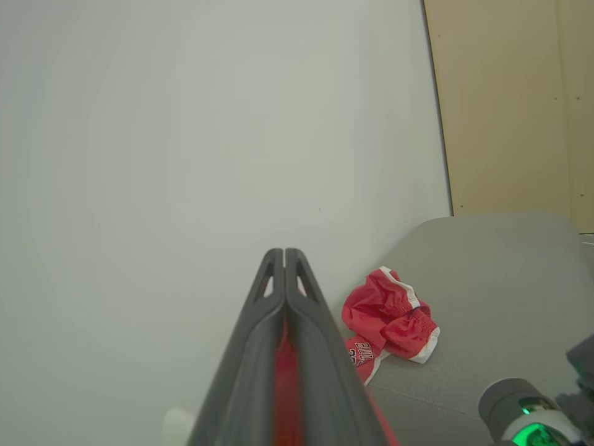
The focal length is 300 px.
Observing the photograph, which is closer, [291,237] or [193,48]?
[193,48]

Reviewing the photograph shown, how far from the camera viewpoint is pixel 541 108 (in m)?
1.524

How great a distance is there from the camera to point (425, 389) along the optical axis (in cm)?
49.1

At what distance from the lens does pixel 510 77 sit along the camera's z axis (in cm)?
152.1

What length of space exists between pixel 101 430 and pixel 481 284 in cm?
78.2

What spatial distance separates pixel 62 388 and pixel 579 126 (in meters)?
2.201

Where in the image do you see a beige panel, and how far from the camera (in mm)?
(557, 111), 1506 mm

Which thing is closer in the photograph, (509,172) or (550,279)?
(550,279)

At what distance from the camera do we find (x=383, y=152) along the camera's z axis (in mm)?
1145

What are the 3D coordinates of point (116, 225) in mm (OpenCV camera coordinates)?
(-273, 5, 449)

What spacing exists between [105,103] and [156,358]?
0.413m

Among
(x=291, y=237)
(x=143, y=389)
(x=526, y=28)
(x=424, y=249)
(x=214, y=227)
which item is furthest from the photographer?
(x=526, y=28)

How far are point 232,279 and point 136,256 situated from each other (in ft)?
0.657

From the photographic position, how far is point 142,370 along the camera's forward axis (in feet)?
1.563

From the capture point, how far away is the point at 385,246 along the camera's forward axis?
114.3 cm

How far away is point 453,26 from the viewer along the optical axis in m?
1.520

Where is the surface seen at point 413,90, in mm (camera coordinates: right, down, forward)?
(548, -619, 1401)

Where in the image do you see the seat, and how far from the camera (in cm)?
(499, 279), 71.0 cm

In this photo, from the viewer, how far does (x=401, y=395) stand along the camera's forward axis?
505 mm
